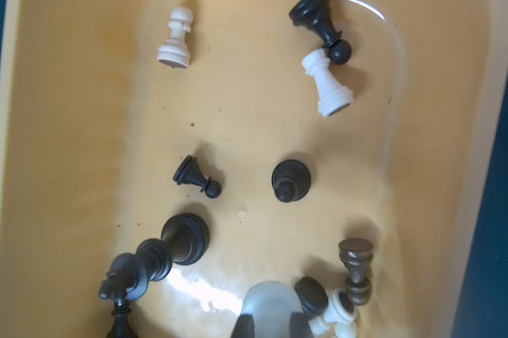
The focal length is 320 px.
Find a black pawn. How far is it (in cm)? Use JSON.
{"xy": [187, 176], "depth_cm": 16.3}
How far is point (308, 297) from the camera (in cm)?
15.4
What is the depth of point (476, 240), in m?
0.157
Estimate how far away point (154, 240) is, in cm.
14.4
